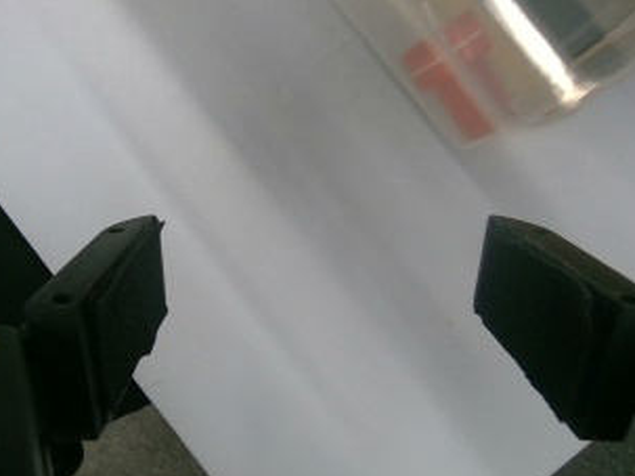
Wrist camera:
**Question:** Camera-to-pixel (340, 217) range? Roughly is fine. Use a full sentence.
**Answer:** From where the picture was taken, pixel (340, 217) is about 284 mm away.

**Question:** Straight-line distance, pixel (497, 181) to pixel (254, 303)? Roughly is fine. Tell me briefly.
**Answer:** From pixel (497, 181) to pixel (254, 303) it is 168 mm.

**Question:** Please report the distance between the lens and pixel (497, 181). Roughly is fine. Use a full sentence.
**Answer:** The distance between the camera and pixel (497, 181) comes out to 289 mm.

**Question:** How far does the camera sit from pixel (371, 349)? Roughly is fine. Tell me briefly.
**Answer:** Pixel (371, 349) has a depth from the camera of 283 mm.

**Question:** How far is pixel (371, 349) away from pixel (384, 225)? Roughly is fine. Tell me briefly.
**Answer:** Going straight from pixel (371, 349) to pixel (384, 225) covers 76 mm.

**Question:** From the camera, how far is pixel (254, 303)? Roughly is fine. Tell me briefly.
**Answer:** Pixel (254, 303) appears at a camera distance of 280 mm.

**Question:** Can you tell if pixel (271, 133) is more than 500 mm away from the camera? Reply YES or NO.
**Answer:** NO

